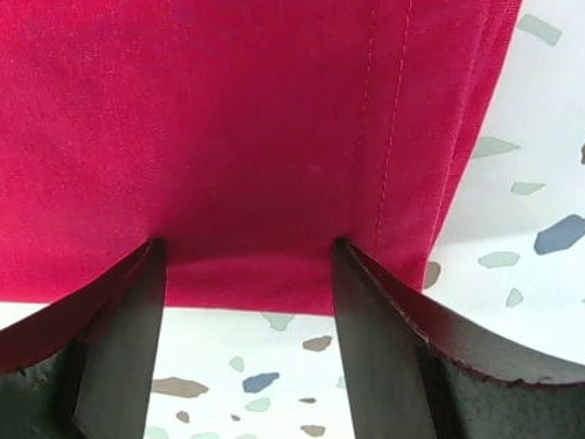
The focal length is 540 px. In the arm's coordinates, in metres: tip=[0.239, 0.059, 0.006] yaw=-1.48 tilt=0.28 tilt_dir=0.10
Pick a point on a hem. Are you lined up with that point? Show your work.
Hem: pixel (254, 263)
Where the gripper would land: (246, 253)
Gap right in the picture ≈ 0.002 m
Gap up in the picture ≈ -0.002 m
Picture right, in the arm's axes = (cos(yaw), sin(yaw)) = (cos(-1.48), sin(-1.48)) = (0.091, -0.996)
Picture up, in the arm's axes = (-sin(yaw), cos(yaw)) = (0.996, 0.091)
Move = gap right × picture right + gap up × picture up = 0.002 × (0.091, -0.996) + (-0.002) × (0.996, 0.091) = (-0.002, -0.002) m
Goal = tip + move = (0.239, 0.059) + (-0.002, -0.002) = (0.237, 0.057) m
Distance to move = √((-0.002)² + (-0.002)²) = 0.003 m
Lined up (within 0.02 m)? 0.003 < 0.02, so yes
